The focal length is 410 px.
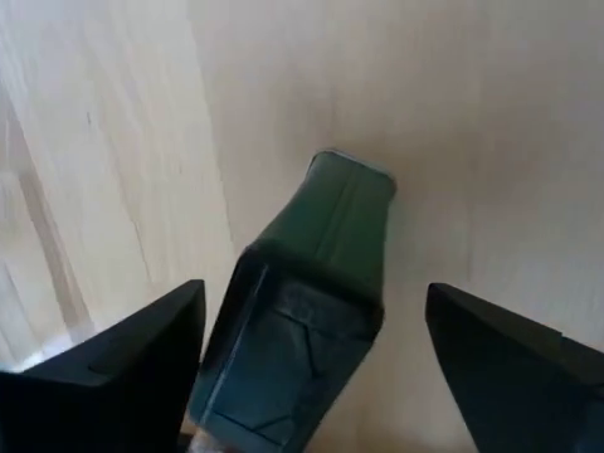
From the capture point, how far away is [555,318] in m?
0.16

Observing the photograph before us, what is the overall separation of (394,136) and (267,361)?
0.09 m

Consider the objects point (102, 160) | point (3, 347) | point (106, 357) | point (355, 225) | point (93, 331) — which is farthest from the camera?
point (3, 347)

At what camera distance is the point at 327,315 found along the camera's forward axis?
77 mm

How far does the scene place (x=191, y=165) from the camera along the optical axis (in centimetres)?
16.6

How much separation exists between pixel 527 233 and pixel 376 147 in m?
0.06

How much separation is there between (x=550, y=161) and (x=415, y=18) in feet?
0.21

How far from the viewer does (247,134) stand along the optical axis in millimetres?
155

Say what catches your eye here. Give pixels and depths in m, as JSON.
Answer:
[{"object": "dark grey-green blocky spice container", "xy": [303, 302], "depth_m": 0.077}]

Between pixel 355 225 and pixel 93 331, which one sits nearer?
pixel 355 225

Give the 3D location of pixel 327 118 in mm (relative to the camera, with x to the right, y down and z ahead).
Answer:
(9, -38, 146)

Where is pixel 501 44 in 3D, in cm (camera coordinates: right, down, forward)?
(5.9, -5.5, 12.7)

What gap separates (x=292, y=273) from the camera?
0.252 feet

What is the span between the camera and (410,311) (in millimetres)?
172

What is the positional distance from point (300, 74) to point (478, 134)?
6.3 centimetres

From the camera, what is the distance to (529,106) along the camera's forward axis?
0.434 ft

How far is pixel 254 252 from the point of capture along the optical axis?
0.263 feet

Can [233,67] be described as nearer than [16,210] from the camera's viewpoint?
Yes
